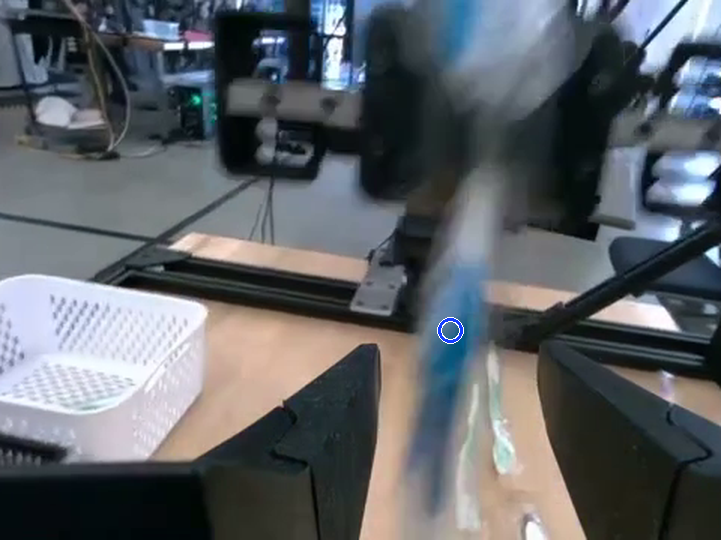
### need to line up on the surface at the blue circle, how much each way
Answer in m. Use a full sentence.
Relative to where the gripper currently aims, the surface at the blue circle lies 0.002 m to the left and 0.011 m up.

